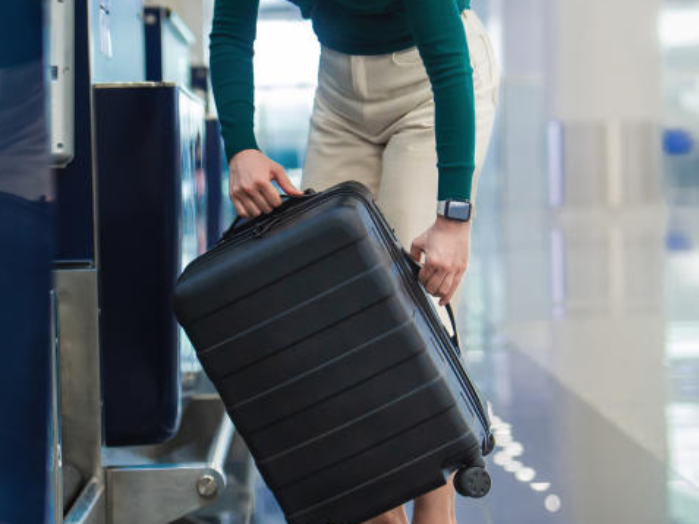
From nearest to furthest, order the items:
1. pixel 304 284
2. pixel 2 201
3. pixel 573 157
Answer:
pixel 2 201 → pixel 304 284 → pixel 573 157

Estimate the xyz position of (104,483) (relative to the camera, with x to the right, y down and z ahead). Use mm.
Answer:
(-441, 399, 2314)

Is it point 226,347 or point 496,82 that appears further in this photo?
point 496,82

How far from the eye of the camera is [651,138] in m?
15.0

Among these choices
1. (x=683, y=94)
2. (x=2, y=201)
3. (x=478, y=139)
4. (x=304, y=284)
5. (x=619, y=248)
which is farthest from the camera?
(x=683, y=94)

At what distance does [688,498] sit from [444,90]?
1.30 meters

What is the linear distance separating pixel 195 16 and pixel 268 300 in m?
3.80

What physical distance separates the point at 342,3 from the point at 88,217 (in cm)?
60

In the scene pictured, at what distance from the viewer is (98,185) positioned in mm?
2365

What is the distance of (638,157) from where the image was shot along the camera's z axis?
49.3 feet

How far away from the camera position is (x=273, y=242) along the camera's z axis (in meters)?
1.94

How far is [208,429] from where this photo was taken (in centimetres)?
337

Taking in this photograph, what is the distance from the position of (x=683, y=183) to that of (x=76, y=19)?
2324 cm

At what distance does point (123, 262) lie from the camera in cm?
240

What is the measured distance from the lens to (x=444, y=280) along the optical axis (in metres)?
2.19

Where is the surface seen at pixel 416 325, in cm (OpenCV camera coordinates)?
(10, 10, 201)

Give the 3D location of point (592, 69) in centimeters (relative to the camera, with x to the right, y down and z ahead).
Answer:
(278, -221, 1484)

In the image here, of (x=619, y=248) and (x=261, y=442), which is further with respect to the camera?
(x=619, y=248)

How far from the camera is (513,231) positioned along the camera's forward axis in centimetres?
1480

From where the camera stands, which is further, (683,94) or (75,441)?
(683,94)

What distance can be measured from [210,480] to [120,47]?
41.1 inches

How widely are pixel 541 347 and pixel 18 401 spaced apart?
13.8 ft

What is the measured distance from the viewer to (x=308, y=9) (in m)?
2.40
